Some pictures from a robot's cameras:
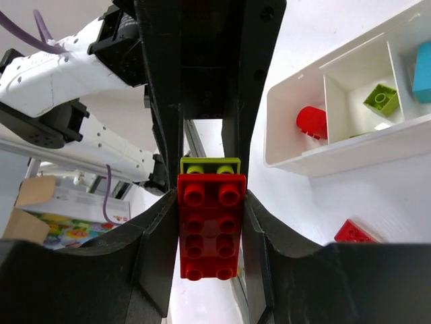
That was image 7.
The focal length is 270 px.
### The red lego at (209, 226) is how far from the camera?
0.130 m.

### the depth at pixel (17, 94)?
0.322 m.

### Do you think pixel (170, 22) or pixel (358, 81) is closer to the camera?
Pixel (170, 22).

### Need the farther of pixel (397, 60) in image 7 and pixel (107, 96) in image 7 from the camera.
Pixel (107, 96) in image 7.

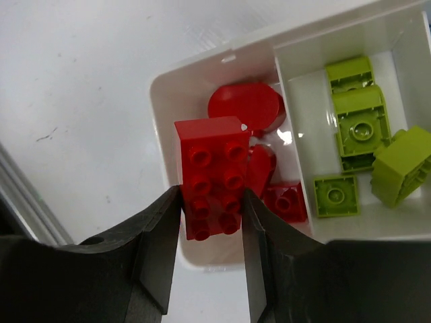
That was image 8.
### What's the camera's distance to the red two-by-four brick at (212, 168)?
0.120 m.

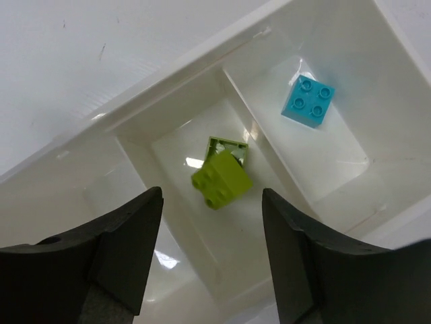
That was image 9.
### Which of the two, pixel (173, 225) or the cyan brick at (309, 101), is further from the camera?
The cyan brick at (309, 101).

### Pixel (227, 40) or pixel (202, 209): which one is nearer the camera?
Pixel (227, 40).

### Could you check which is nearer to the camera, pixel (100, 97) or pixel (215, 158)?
Pixel (215, 158).

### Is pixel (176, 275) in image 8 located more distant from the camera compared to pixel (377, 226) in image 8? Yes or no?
Yes.

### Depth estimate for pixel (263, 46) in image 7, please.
0.145 m.

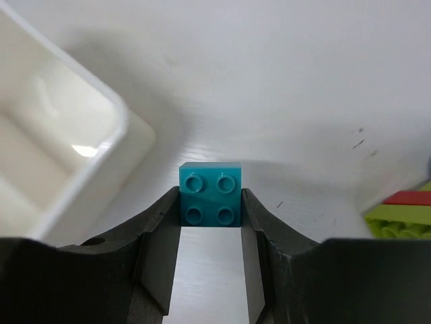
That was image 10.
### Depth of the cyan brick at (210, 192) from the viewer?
0.134 m.

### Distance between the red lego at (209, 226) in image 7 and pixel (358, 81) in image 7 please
0.360 m.

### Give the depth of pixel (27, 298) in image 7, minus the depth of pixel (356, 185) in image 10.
-0.178 m.

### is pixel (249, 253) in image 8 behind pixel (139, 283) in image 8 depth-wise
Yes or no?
Yes.

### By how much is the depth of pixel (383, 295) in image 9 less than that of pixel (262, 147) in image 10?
0.175 m.

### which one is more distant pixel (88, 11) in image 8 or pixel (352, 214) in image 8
Pixel (88, 11) in image 8.

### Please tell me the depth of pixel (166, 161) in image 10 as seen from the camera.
0.223 m.

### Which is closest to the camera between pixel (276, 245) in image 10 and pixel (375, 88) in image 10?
Pixel (276, 245) in image 10.

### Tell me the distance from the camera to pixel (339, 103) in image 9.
0.227 m.

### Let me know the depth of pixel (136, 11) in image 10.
0.223 m.

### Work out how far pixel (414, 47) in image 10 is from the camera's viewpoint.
0.210 m.

